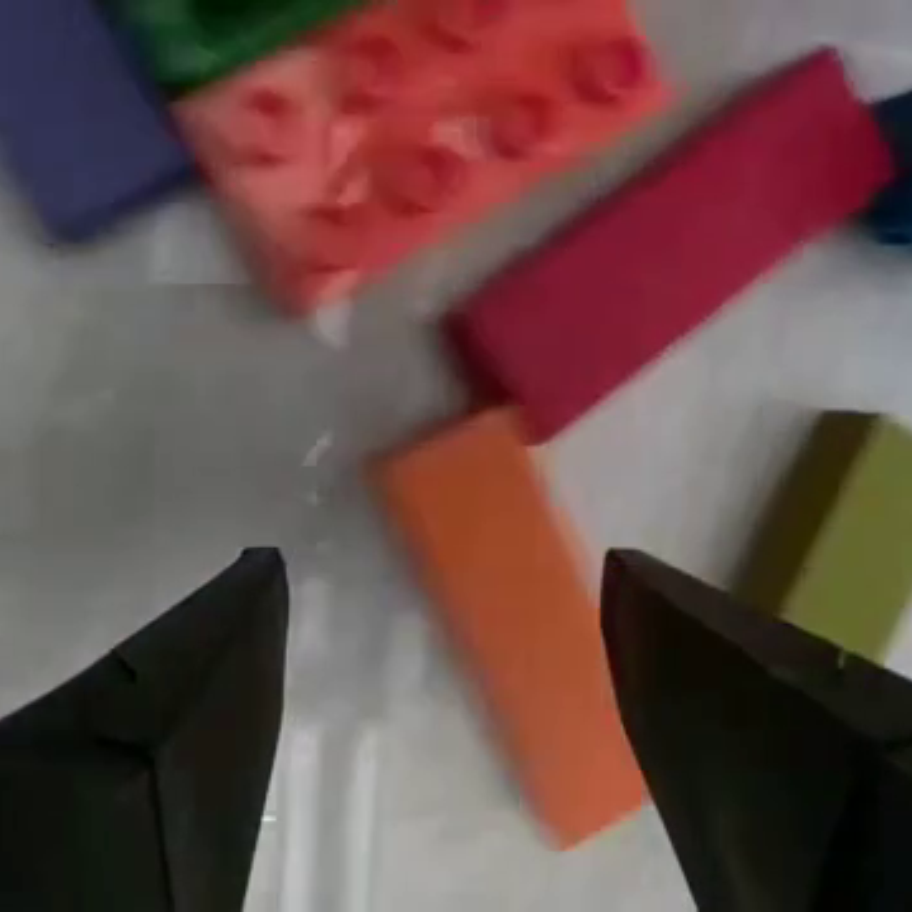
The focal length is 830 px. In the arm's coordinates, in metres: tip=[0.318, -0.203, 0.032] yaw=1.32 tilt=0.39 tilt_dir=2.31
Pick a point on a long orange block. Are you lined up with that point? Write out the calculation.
Long orange block: pixel (510, 621)
Going straight down, the gripper lands at: (373, 559)
Gap right in the image: about 0.019 m
Gap up in the image: about -0.009 m
Image right, in the arm's axes = (cos(yaw), sin(yaw)) = (cos(1.32), sin(1.32)) = (0.248, 0.969)
Image up, in the arm's axes = (-sin(yaw), cos(yaw)) = (-0.969, 0.248)
Move = gap right * image right + gap up * image up = 0.019 * (0.248, 0.969) + (-0.009) * (-0.969, 0.248) = (0.013, 0.016) m
Goal = tip + move = (0.318, -0.203) + (0.013, 0.016) = (0.331, -0.187) m
Distance to move = sqrt(0.013^2 + 0.016^2) = 0.021 m
Lined up (within 0.02 m)? 0.021 >= 0.02, so no
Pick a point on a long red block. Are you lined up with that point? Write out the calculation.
Long red block: pixel (675, 241)
Going straight down, the gripper lands at: (373, 559)
Gap right in the image: about 0.044 m
Gap up in the image: about 0.053 m
Image right, in the arm's axes = (cos(yaw), sin(yaw)) = (cos(1.32), sin(1.32)) = (0.248, 0.969)
Image up, in the arm's axes = (-sin(yaw), cos(yaw)) = (-0.969, 0.248)
Move = gap right * image right + gap up * image up = 0.044 * (0.248, 0.969) + 0.053 * (-0.969, 0.248) = (-0.040, 0.056) m
Goal = tip + move = (0.318, -0.203) + (-0.040, 0.056) = (0.278, -0.147) m
Distance to move = sqrt((-0.040)^2 + 0.056^2) = 0.069 m
Lined up (within 0.02 m)? 0.069 >= 0.02, so no
